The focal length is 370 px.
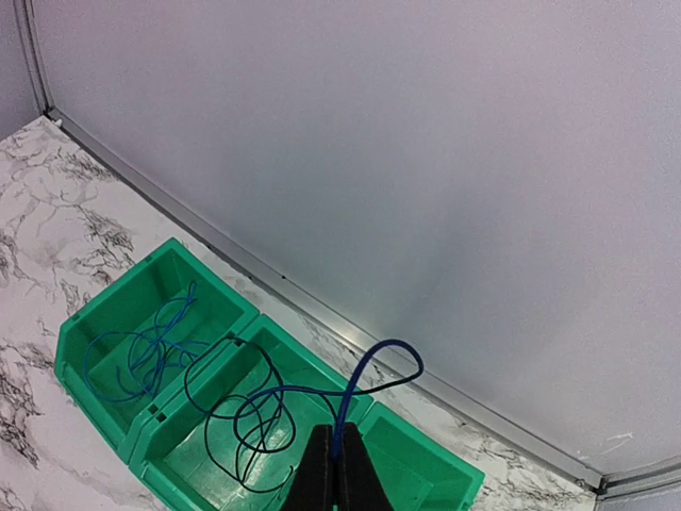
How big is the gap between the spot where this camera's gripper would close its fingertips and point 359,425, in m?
0.191

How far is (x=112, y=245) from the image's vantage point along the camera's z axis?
405mm

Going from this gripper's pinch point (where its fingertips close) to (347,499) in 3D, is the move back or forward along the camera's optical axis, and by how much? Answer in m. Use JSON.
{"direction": "back", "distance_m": 0.034}

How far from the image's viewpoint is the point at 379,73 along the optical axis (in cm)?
21.8

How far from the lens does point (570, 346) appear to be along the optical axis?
10.21 inches

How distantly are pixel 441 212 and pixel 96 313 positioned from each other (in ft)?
0.996

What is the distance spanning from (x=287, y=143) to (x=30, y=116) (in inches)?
26.80

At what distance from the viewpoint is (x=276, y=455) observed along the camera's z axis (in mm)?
304

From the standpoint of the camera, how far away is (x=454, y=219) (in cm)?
25.7

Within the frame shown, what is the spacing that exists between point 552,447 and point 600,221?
0.321 meters

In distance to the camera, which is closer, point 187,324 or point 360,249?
point 360,249

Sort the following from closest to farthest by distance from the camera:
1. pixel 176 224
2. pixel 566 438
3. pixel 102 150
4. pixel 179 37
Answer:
pixel 179 37 → pixel 566 438 → pixel 176 224 → pixel 102 150

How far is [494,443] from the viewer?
1.139 ft

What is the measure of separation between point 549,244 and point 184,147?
1.246ft

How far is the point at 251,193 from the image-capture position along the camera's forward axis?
374 mm

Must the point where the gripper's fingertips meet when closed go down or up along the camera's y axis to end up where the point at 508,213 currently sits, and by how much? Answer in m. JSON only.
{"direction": "up", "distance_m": 0.078}

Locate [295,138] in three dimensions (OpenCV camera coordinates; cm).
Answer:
(-3.0, -9.4, 29.4)

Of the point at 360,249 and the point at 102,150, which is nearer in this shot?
the point at 360,249

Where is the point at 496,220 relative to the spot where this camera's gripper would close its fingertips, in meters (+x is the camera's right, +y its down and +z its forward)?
(0.113, -0.074, 0.143)

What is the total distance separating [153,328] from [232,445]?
0.147 meters

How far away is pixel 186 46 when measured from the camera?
0.952 feet

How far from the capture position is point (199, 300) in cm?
36.7

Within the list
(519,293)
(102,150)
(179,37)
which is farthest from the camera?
(102,150)

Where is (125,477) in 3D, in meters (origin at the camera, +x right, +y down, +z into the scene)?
(-0.191, 0.207, 0.258)

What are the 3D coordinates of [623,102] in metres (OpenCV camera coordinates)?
(0.156, -0.080, 0.142)

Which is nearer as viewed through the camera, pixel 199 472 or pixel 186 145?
pixel 199 472

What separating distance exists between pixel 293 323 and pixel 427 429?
0.185m
